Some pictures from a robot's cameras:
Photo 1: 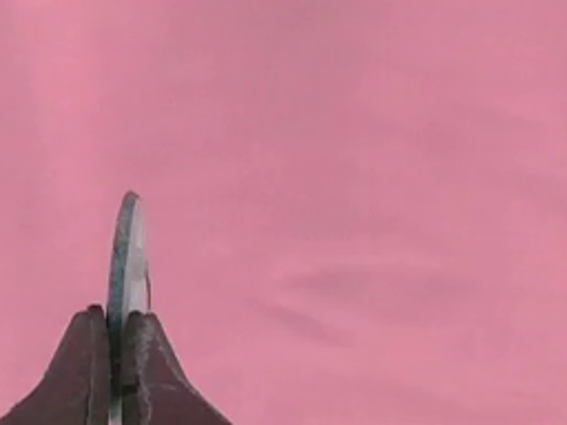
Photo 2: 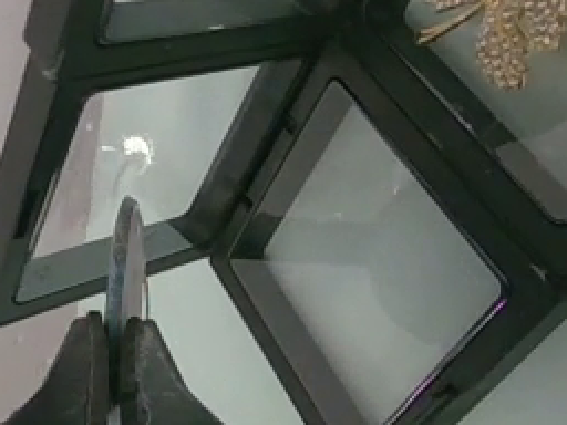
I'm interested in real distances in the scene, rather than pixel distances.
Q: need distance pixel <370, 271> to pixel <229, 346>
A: 6 cm
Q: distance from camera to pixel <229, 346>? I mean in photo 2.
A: 22 cm
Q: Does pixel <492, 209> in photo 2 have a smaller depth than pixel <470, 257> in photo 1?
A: yes
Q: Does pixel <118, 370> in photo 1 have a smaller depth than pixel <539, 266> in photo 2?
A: yes
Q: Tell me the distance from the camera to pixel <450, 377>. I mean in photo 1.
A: 32 cm
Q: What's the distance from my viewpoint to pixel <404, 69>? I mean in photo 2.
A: 16 cm
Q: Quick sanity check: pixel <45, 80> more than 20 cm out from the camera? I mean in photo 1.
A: yes
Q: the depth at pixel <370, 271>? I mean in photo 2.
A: 18 cm
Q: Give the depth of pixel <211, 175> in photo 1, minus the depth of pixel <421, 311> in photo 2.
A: 15 cm
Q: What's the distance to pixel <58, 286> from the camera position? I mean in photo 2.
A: 18 cm
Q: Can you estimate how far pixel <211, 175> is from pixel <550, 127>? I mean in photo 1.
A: 12 cm
